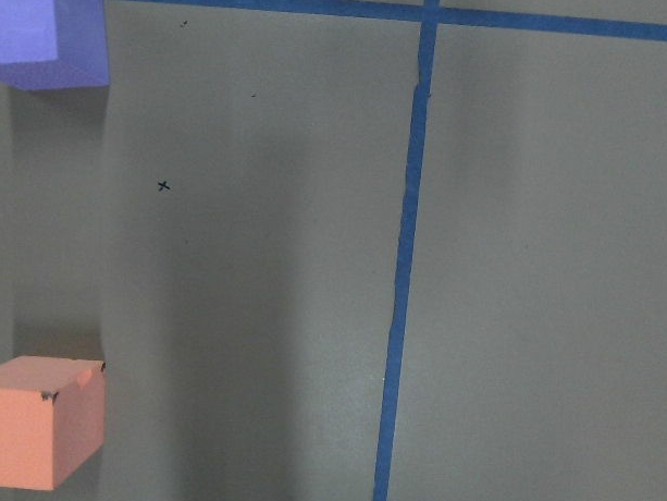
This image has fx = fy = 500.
1. Find which of point <279, 389> and point <48, 449> lies farther from the camera.
Point <279, 389>.
2. Find the real distance, not the image one, between point <516, 160> and point <48, 449>. No need to be exact. Write numbers in words.
Three hundred thirty-seven millimetres.
3. What distance separates point <291, 108> from point <279, 389>? No need to be exact. Write numbers in words.
One hundred ninety millimetres.
4. Point <516, 160> is how far from the camera? No need to be exact. Write numbers in words.
Three hundred thirty millimetres.
5. Compute the depth of point <264, 49> in camera coordinates. No need to be exact. Write numbers in words.
Three hundred twenty-eight millimetres.
